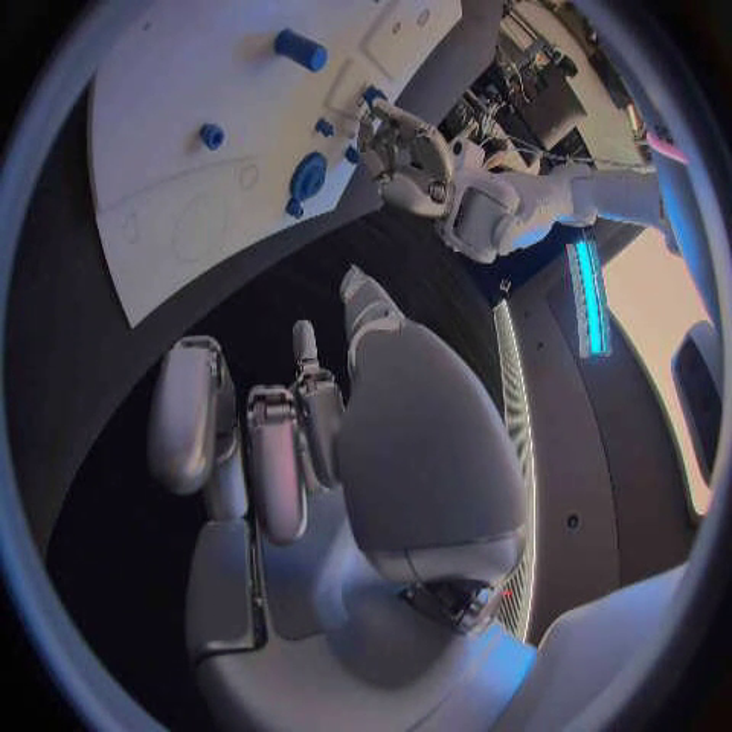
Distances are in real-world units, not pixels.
direct distance point x=240, y=185–point x=334, y=166: 182 millimetres.
point x=240, y=185 or point x=298, y=165 farther away: Point x=298, y=165.
dist point x=298, y=165 to point x=246, y=224: 88 millimetres.
camera-to-point x=276, y=244 distance: 324 millimetres.
point x=334, y=166 vs point x=267, y=185 nearer camera: Point x=267, y=185.
straight-line distance point x=276, y=244 to point x=267, y=185: 140 millimetres.
point x=246, y=224 vs point x=534, y=337 nearer: Point x=246, y=224.
